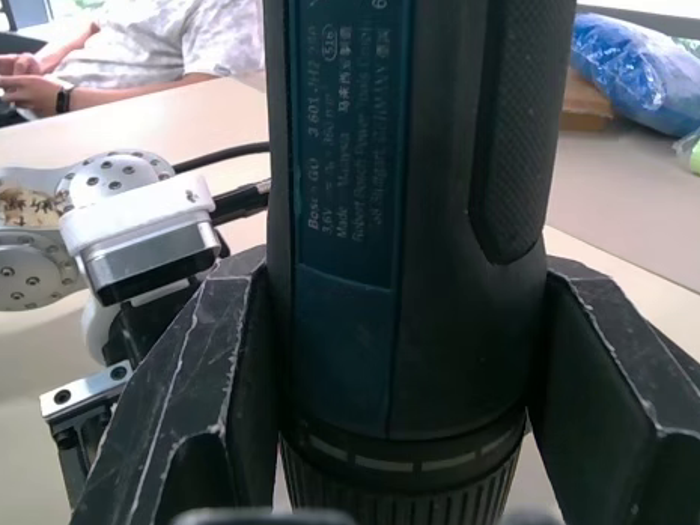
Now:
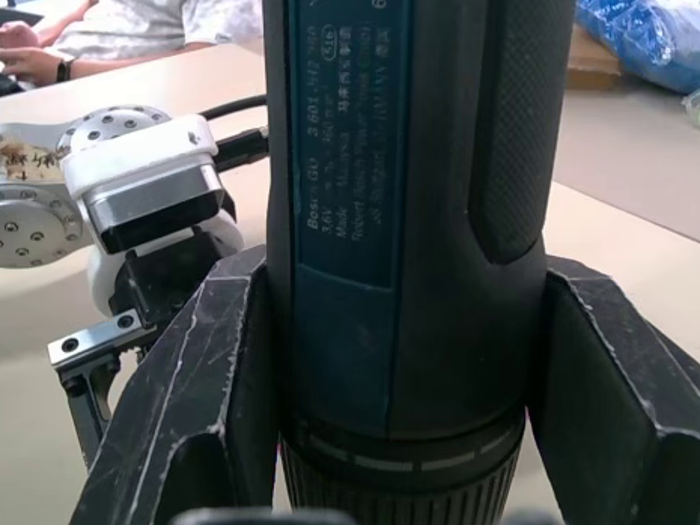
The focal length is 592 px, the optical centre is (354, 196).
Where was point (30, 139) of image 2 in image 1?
[29, 183]
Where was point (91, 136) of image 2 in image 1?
[89, 181]
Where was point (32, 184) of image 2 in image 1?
[29, 229]
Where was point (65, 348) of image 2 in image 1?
[57, 399]
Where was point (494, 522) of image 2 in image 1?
on the gripper
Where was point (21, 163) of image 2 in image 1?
[20, 208]
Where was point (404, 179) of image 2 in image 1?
moved
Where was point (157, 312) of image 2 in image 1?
hidden
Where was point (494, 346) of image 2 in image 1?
on the gripper
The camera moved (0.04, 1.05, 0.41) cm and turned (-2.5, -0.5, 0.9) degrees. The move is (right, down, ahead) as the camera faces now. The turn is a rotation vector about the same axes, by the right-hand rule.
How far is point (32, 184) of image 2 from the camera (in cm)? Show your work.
Same point in image 1: (29, 229)
Lens distortion: small
Corrected for the turn = (29, 229) rotated by (2.5, 0.5, -0.9) degrees = (37, 208)
Shift in y = 208 - 184 = 24 px
Pixels from centre = 208 - 196 = 12 px
Depth = (focal length * move down - pixels from centre * move ahead) / shift = (592 * 1.05 - 12 * 0.41) / 24 = (621.6 - 4.92) / 24 = 616.68 / 24 = 25.7 cm
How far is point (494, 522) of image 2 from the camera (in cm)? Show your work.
Same point in image 1: it moves with the camera, so can't triangulate
Depth by eye: about 8.7 cm
